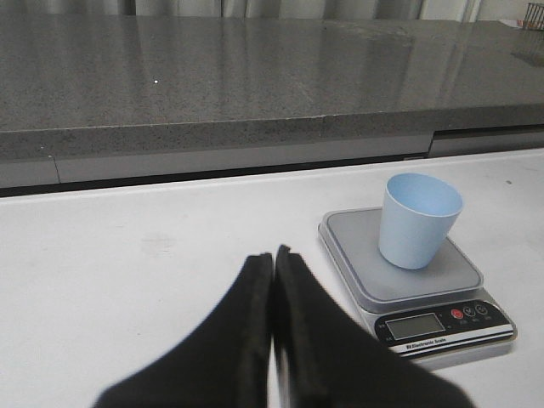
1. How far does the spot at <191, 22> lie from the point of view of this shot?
1033mm
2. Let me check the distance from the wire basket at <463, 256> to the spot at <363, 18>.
wire basket not found
